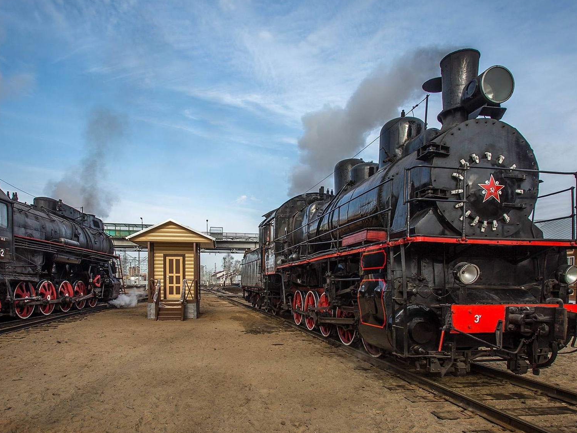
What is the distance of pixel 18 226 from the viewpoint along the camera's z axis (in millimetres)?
13667

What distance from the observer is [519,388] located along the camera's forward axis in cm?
547

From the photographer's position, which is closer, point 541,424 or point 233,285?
point 541,424

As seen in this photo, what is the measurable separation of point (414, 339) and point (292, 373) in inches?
82.6

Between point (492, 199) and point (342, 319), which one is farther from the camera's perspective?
point (342, 319)

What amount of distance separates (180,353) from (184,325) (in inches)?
180

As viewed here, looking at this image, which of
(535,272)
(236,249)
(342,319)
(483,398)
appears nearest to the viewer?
(483,398)

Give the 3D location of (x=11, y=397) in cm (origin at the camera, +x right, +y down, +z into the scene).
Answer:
(-351, 229, 537)

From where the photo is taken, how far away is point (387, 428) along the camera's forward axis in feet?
13.9

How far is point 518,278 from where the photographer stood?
5975 mm

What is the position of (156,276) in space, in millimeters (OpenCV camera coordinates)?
(-4659, 2122, 14852)

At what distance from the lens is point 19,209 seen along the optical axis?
45.8ft

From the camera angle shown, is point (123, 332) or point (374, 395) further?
point (123, 332)

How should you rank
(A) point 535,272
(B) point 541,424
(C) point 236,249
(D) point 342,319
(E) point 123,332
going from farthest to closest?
(C) point 236,249 → (E) point 123,332 → (D) point 342,319 → (A) point 535,272 → (B) point 541,424

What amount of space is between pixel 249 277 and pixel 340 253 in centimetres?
1308

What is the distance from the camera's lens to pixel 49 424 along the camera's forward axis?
4444 mm

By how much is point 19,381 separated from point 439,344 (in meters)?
5.89

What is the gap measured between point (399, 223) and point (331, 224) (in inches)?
133

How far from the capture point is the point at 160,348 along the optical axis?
8.68 metres

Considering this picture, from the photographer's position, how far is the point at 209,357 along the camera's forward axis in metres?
7.69

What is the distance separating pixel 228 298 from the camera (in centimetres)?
2789

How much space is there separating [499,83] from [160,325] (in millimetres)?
10692

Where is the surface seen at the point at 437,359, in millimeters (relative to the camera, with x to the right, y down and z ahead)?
(1982, 1900, 5480)
